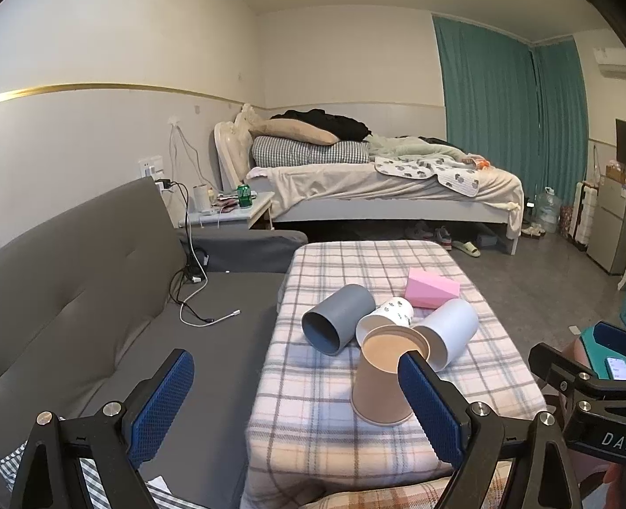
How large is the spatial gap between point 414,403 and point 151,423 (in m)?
0.095

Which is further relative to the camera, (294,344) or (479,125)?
(479,125)

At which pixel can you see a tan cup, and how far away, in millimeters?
[382,386], 237 millimeters

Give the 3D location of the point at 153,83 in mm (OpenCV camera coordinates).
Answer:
(-749, -860, 958)

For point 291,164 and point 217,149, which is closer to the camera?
point 217,149

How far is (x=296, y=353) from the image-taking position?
0.375 metres

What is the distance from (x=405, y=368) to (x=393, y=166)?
177.0cm

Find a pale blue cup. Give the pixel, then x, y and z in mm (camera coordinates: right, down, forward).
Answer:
(448, 333), at (172, 95, 299)

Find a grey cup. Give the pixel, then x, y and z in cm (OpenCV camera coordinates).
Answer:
[336, 318], at (3.1, 8.4, 35.0)

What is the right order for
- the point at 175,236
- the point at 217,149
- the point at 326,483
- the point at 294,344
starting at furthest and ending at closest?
1. the point at 217,149
2. the point at 175,236
3. the point at 294,344
4. the point at 326,483

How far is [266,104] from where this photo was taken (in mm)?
2856

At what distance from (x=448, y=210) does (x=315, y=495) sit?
1.764 metres

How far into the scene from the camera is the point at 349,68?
260.7cm

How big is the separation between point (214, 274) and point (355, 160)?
1.235 metres

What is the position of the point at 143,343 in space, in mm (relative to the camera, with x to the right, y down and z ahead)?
(-515, 263, 673)

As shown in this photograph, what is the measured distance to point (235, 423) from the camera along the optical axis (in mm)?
460

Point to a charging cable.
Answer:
(207, 319)

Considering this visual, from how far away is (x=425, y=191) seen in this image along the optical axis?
1.605m

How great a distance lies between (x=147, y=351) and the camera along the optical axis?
64.3 cm

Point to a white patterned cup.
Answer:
(386,315)

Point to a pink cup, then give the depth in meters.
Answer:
(430, 287), 0.423 meters

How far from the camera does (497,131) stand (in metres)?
2.674

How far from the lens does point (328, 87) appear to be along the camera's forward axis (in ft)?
8.967
